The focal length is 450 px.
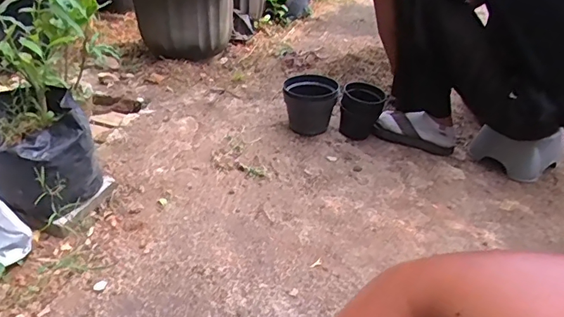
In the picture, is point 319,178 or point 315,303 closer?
point 315,303

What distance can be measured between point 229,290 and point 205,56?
4.266 feet

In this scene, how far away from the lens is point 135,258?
1021mm

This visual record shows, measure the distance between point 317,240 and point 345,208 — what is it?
0.14 meters

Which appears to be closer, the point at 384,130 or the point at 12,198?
the point at 12,198

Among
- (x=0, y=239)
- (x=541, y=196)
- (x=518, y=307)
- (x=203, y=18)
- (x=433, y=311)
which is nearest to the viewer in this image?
(x=518, y=307)

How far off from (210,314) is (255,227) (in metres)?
0.28

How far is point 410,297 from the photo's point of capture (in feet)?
1.04

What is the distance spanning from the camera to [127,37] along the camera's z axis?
2.57 metres

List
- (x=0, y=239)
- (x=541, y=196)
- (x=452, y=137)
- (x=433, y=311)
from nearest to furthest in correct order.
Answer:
(x=433, y=311) → (x=0, y=239) → (x=541, y=196) → (x=452, y=137)

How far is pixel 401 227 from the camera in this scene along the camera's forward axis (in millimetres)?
1150

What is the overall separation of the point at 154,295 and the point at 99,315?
4.26 inches

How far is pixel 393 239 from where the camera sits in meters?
1.11

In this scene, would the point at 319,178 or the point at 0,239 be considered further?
the point at 319,178

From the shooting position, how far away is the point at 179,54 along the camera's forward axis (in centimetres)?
197.3

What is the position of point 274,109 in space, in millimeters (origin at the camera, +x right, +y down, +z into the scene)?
(-27, -178, 1662)

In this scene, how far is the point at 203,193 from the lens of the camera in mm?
1229

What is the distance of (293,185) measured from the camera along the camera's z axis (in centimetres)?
128.0

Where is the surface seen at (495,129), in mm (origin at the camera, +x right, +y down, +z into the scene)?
(591, -81, 1252)

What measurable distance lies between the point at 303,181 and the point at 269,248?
11.14 inches

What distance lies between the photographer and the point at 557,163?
1.28m

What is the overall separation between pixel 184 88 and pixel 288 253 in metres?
0.96

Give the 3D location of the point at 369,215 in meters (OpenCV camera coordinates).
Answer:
(0.226, 0.147, 1.178)
